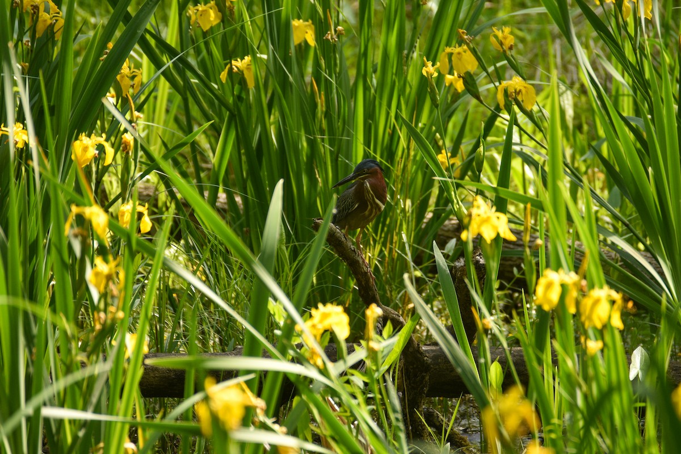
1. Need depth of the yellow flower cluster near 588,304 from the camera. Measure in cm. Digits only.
175
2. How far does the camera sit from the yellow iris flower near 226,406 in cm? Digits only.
151
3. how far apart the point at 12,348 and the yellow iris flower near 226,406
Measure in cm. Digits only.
60
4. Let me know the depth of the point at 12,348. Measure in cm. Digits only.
191
